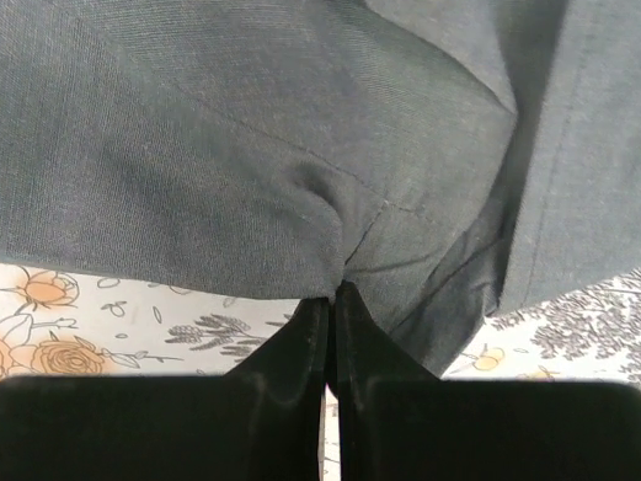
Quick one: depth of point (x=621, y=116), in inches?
5
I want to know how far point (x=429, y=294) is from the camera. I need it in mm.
159
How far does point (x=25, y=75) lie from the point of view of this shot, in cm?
13
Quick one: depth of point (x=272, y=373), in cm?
8
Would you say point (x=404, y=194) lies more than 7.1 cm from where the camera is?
yes
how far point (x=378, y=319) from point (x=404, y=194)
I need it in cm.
4
